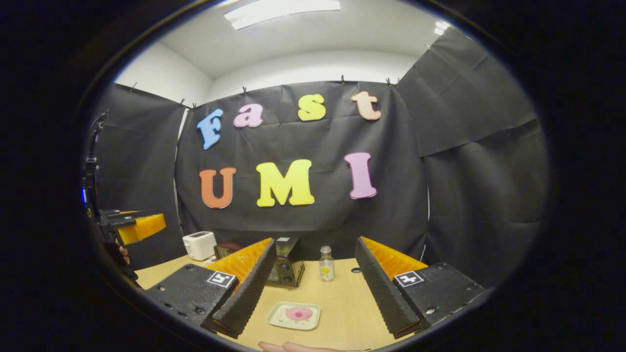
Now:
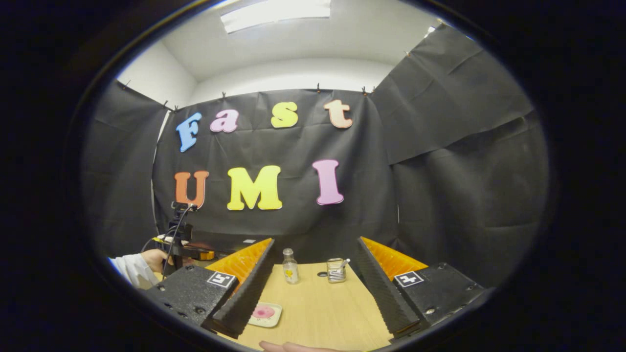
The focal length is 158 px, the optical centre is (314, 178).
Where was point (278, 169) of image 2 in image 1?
[308, 163]
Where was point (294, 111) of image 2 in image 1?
[321, 104]
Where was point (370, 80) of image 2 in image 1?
[395, 71]
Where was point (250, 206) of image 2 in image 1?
[281, 202]
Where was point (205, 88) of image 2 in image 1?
[222, 84]
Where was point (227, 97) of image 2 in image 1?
[248, 91]
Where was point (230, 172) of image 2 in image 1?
[258, 167]
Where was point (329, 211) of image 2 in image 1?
[363, 205]
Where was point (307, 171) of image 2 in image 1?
[339, 164]
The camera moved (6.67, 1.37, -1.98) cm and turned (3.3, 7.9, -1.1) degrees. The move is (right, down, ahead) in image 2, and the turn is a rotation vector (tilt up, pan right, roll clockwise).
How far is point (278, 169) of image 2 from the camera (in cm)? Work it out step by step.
Match in image 1: (308, 163)
Lens distortion: small
Corrected for the turn = (308, 163) rotated by (-3.3, -7.9, 1.1) degrees = (286, 172)
Shift in x = 286 - 278 = 8 px, too small to triangulate
Estimated depth ≈ 95.1 cm
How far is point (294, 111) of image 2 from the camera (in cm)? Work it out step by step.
Match in image 1: (321, 104)
Lens distortion: too large to triangulate
Estimated depth ≈ 104.3 cm
